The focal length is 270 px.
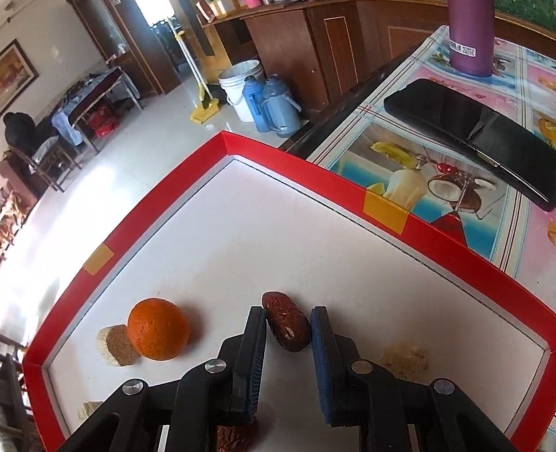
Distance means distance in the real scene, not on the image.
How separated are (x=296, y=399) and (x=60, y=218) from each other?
2.995m

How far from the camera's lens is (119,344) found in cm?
12.6

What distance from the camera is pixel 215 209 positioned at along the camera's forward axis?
0.187 metres

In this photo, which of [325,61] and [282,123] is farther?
[282,123]

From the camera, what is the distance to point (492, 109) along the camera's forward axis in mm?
174

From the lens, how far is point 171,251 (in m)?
0.177

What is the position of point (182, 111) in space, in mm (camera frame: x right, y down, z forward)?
(-934, -1135, 2395)

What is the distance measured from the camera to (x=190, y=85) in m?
2.854

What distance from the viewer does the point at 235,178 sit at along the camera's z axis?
0.656ft

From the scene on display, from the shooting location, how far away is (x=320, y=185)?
0.156 metres

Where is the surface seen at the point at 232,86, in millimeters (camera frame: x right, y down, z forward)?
(-292, -885, 1554)

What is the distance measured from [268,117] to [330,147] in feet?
4.668

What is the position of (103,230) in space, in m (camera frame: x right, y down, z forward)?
(-1.240, 0.015, 1.661)

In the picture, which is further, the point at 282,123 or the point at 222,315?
the point at 282,123

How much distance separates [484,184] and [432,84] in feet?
0.410

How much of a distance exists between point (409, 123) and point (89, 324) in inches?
12.04

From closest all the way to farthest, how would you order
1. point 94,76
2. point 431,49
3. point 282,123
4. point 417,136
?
point 417,136
point 431,49
point 282,123
point 94,76

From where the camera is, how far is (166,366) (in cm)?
12.9

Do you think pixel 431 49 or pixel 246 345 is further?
pixel 431 49

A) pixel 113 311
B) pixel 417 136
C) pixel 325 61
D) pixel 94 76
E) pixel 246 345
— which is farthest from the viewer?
pixel 94 76

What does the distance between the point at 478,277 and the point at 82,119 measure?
12.687ft

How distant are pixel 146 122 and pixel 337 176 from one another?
3098 mm

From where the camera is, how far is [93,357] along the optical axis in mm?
145
